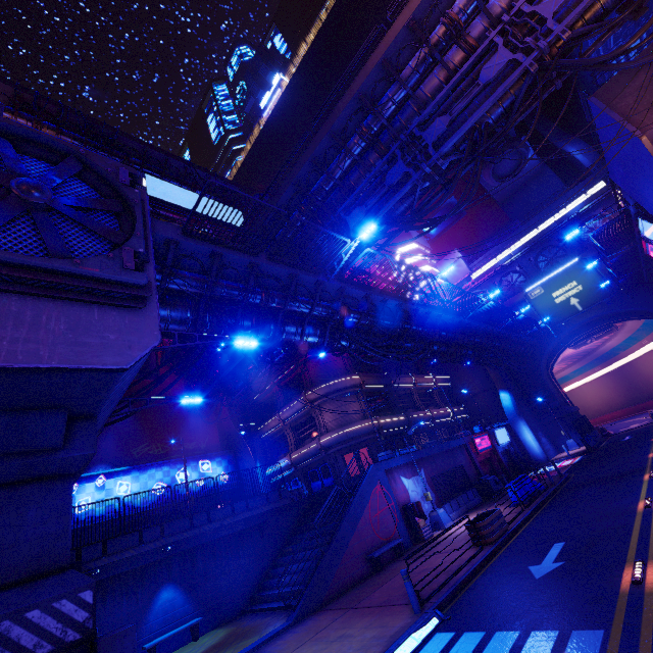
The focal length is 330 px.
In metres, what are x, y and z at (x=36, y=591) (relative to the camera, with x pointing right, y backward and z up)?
(-5.57, -6.27, -5.08)

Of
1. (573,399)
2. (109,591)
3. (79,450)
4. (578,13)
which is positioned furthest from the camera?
(573,399)

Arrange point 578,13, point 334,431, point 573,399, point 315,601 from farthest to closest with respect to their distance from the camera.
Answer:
point 573,399
point 334,431
point 315,601
point 578,13

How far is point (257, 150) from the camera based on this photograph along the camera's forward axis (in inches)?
2938

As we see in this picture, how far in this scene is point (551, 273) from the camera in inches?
1556

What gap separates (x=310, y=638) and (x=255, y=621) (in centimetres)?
563

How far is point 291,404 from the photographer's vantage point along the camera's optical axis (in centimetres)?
3397

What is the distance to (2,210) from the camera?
243 inches

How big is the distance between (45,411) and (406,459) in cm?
2034

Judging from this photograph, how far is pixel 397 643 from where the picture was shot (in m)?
8.23

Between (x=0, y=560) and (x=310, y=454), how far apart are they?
2662 cm

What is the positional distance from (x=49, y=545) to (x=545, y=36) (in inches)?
803

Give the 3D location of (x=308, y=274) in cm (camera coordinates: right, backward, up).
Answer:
(-79, -1443, 228)

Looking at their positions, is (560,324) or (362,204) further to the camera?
(560,324)

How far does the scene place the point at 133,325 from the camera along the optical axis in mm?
7445

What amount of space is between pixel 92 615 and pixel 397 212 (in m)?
16.7

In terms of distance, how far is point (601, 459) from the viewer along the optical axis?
24.7 m

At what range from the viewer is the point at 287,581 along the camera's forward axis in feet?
54.5

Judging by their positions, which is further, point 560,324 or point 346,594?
point 560,324

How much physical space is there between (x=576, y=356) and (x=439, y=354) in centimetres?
5061

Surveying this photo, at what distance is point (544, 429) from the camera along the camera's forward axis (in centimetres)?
3912

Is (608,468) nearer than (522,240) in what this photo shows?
Yes

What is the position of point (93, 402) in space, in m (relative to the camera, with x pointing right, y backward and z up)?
(-5.51, -7.71, -1.80)
